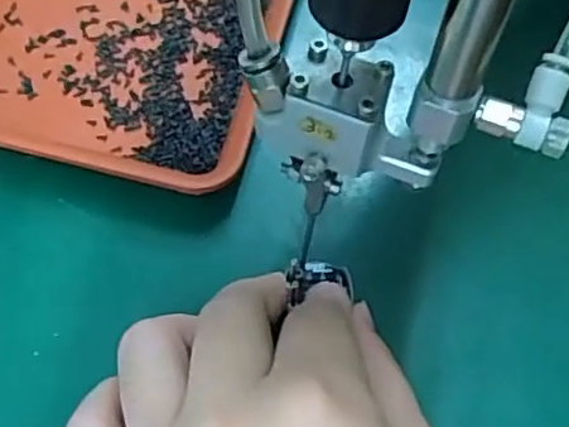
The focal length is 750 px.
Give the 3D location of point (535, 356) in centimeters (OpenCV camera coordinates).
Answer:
(9.1, 5.2, 27.3)

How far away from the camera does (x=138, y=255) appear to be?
284 millimetres

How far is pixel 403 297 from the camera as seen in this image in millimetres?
280

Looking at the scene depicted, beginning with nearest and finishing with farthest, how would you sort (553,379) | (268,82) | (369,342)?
(268,82)
(369,342)
(553,379)

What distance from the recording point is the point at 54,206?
0.954 ft

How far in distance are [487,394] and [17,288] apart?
0.174 m

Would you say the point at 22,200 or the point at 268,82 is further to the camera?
the point at 22,200

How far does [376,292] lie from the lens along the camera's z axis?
0.280 m

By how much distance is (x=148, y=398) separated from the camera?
200 millimetres

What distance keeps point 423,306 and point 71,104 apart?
16.2 cm

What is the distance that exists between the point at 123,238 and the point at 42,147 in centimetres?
4.5

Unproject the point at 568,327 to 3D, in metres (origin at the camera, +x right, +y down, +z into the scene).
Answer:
(0.105, 0.042, 0.277)

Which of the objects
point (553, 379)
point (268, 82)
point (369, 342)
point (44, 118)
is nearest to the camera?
point (268, 82)

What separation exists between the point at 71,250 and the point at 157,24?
0.360ft

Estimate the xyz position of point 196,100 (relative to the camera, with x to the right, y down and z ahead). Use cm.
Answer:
(-3.7, -4.7, 31.1)

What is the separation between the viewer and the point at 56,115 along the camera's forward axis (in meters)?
0.302

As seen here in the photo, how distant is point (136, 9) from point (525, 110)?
0.208m

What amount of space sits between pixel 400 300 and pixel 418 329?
0.49 inches

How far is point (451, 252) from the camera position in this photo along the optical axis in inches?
11.22

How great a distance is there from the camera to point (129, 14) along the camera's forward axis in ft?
1.086

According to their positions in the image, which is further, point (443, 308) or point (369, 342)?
point (443, 308)

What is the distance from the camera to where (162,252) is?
0.285 meters

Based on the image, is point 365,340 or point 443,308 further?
point 443,308
